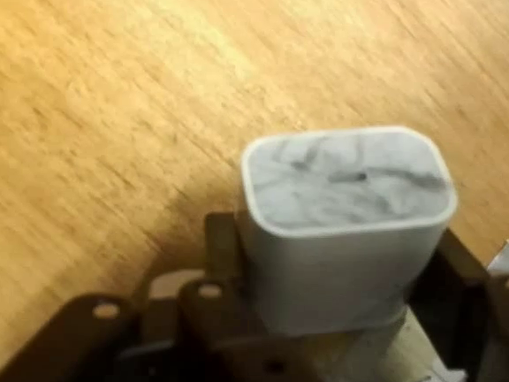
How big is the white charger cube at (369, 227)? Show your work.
True size: about 4.1 cm
Endpoints: (242, 239), (449, 220)
Apparent size = sqrt((449 - 242)^2 + (239 - 220)^2) = 208 px
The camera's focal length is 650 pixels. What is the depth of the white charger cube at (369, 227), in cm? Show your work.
Distance from the camera = focal length * true size / apparent size = 650 * 4.1 / 208 = 12.8 cm
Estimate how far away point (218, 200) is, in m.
0.211
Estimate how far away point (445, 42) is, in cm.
22.9
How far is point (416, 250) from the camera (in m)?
0.134
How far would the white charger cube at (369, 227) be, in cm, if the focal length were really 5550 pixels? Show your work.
Distance from the camera = focal length * true size / apparent size = 5550 * 4.1 / 208 = 109.4 cm
